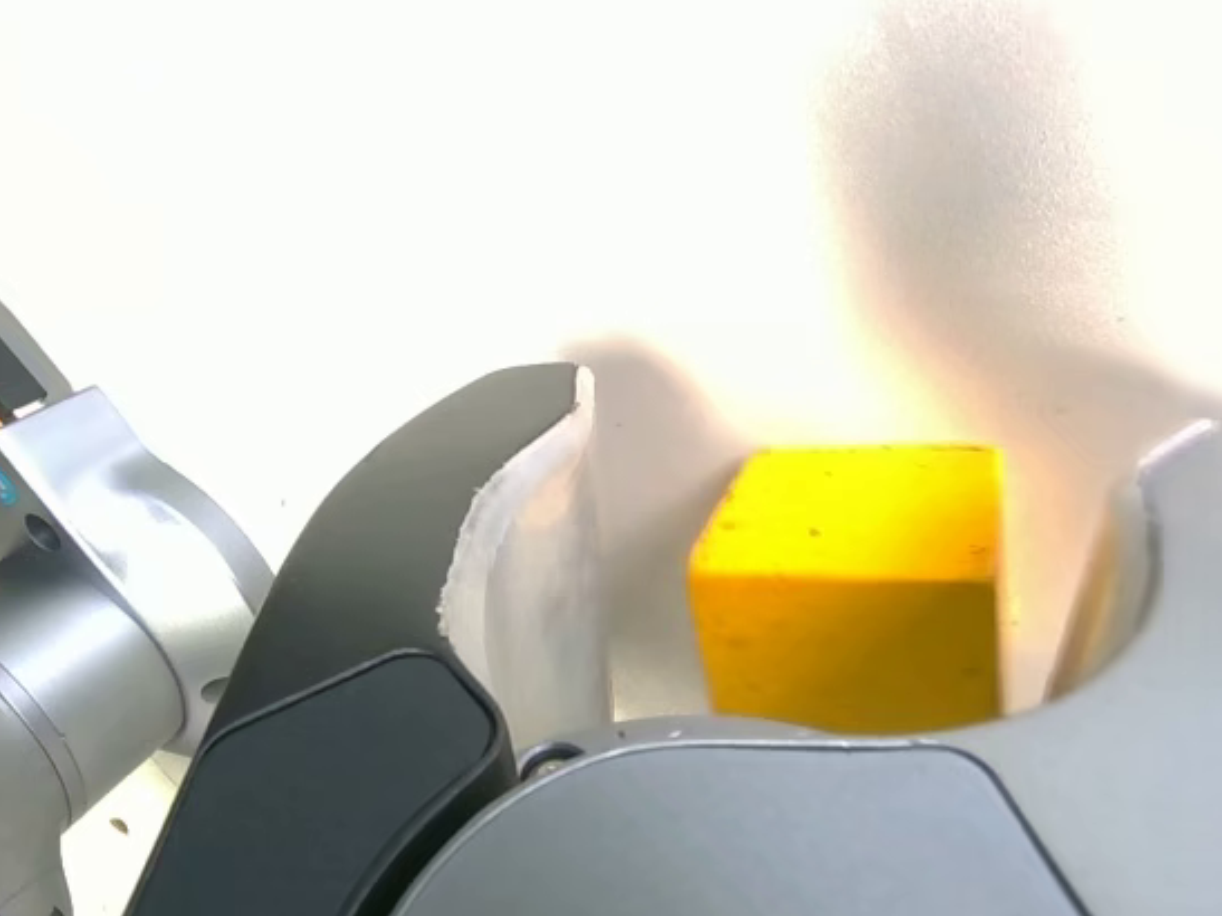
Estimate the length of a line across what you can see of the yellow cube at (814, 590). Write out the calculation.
Physical size: about 3.9 cm
Edges: (691, 590), (995, 590)
Size in the image = 995 - 691 = 304 px
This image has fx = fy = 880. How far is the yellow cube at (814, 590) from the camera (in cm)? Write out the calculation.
Depth = focal length * physical size / size in the image = 880 * 3.9 / 304 = 11.3 cm
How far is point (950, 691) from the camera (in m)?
0.114
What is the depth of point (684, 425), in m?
0.159
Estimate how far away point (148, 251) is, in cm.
19.6
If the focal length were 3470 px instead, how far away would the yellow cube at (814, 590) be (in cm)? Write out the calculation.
Depth = focal length * physical size / size in the image = 3470 * 3.9 / 304 = 44.5 cm
